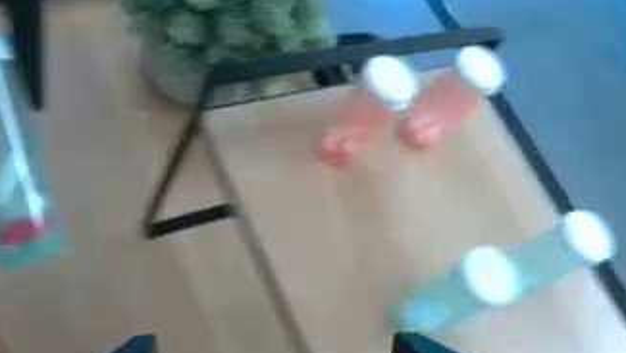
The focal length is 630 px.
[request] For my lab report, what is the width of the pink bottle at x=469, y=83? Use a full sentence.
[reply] To fit around the pink bottle at x=469, y=83, the fingers should spread 2.8cm.
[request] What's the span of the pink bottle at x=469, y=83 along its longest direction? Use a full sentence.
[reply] The longest measurement of the pink bottle at x=469, y=83 is around 6.6cm.
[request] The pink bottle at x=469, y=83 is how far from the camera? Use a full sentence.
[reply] Seen from the camera, the pink bottle at x=469, y=83 lies at a depth of 31.8cm.
